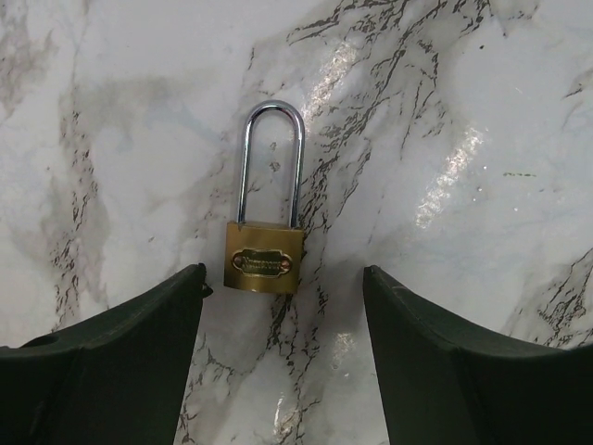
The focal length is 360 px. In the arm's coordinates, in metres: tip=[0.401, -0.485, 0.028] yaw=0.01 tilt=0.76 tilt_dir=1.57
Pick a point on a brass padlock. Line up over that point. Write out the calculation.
Brass padlock: at (264, 250)
Spot straight below the gripper: (283, 272)
Gap right in the picture ≈ -0.007 m
Gap up in the picture ≈ 0.011 m
Picture right, in the arm's axes = (cos(yaw), sin(yaw)) = (cos(0.01), sin(0.01)) = (1.000, 0.010)
Picture up, in the arm's axes = (-sin(yaw), cos(yaw)) = (-0.010, 1.000)
Move = gap right × picture right + gap up × picture up = -0.007 × (1.000, 0.010) + 0.011 × (-0.010, 1.000) = (-0.007, 0.011) m
Goal = tip + move = (0.401, -0.485) + (-0.007, 0.011) = (0.394, -0.474) m
Distance to move = √((-0.007)² + 0.011²) = 0.013 m
Lined up before moving (within 0.02 m)? 0.013 < 0.02, so yes
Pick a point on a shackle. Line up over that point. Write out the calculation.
Shackle: at (271, 106)
Spot straight below the gripper: (283, 272)
Gap right in the picture ≈ -0.004 m
Gap up in the picture ≈ 0.067 m
Picture right, in the arm's axes = (cos(yaw), sin(yaw)) = (cos(0.01), sin(0.01)) = (1.000, 0.010)
Picture up, in the arm's axes = (-sin(yaw), cos(yaw)) = (-0.010, 1.000)
Move = gap right × picture right + gap up × picture up = -0.004 × (1.000, 0.010) + 0.067 × (-0.010, 1.000) = (-0.005, 0.067) m
Goal = tip + move = (0.401, -0.485) + (-0.005, 0.067) = (0.396, -0.418) m
Distance to move = √((-0.005)² + 0.067²) = 0.067 m
Lined up before moving (within 0.02 m)? 0.067 ≥ 0.02, so no
